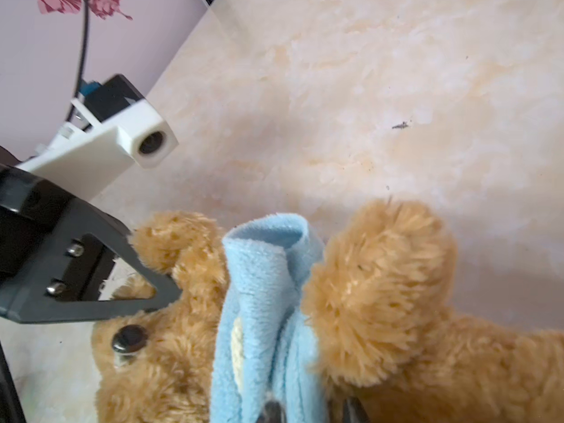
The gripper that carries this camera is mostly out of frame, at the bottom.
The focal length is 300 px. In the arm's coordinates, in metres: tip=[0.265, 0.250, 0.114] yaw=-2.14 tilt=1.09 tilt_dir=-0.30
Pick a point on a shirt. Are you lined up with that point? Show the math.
Shirt: pixel (260, 313)
Spot straight below the gripper: (306, 414)
Offset right in the image ~ -0.010 m
Offset up in the image ~ 0.029 m
Image right, in the arm's axes = (cos(yaw), sin(yaw)) = (cos(-2.14), sin(-2.14)) = (-0.539, -0.842)
Image up, in the arm's axes = (-sin(yaw), cos(yaw)) = (0.842, -0.539)
Move = offset right * image right + offset up * image up = -0.010 * (-0.539, -0.842) + 0.029 * (0.842, -0.539) = (0.030, -0.007) m
Goal = tip + move = (0.265, 0.250) + (0.030, -0.007) = (0.295, 0.243) m
Length of the move = sqrt(0.030**2 + (-0.007)**2) = 0.031 m
Lined up (within 0.02 m)? 0.031 >= 0.02, so no
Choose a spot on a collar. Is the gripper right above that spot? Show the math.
Collar: pixel (269, 247)
Spot straight below the gripper: (306, 414)
Offset right in the image ~ -0.006 m
Offset up in the image ~ 0.050 m
Image right, in the arm's axes = (cos(yaw), sin(yaw)) = (cos(-2.14), sin(-2.14)) = (-0.539, -0.842)
Image up, in the arm's axes = (-sin(yaw), cos(yaw)) = (0.842, -0.539)
Move = offset right * image right + offset up * image up = -0.006 * (-0.539, -0.842) + 0.050 * (0.842, -0.539) = (0.045, -0.022) m
Goal = tip + move = (0.265, 0.250) + (0.045, -0.022) = (0.310, 0.228) m
Length of the move = sqrt(0.045**2 + (-0.022)**2) = 0.050 m
Lined up (within 0.02 m)? 0.050 >= 0.02, so no
